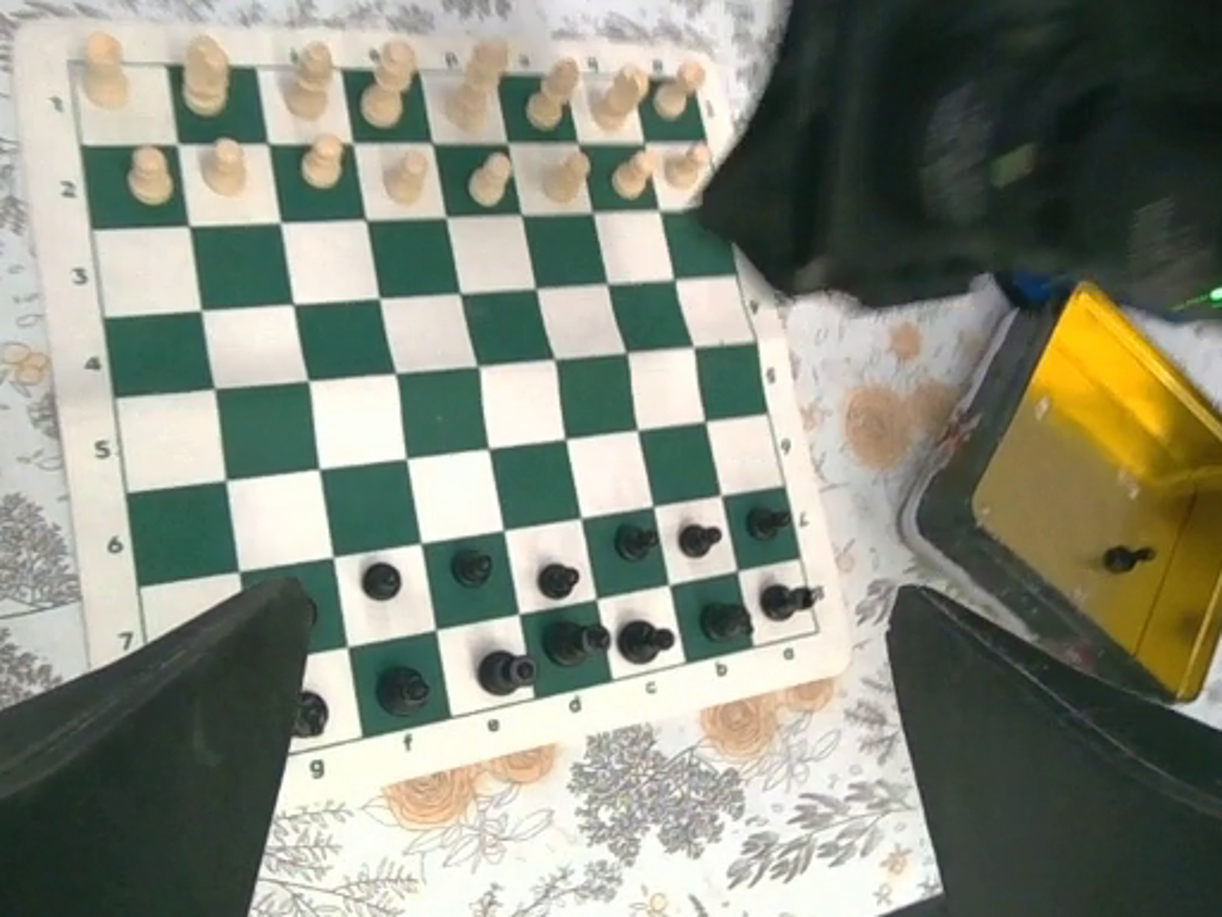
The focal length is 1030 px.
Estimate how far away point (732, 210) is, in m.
0.328
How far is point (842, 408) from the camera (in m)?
0.538
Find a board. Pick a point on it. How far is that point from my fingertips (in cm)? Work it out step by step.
Where the fingertips would meet: at (601, 602), depth ≈ 14.9 cm
Board: at (384, 384), depth ≈ 44.1 cm
Forward = object depth - fingertip depth = 44.1 - 14.9 = 29.2 cm
Right of the fingertips ≈ -9.8 cm
Down from the fingertips ≈ -5.7 cm
Total distance = sqrt(forward^2 + right^2 + down^2) = sqrt(29.2^2 + (-9.8)^2 + (-5.7)^2) = 31.3 cm
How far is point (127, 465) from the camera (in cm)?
39.6
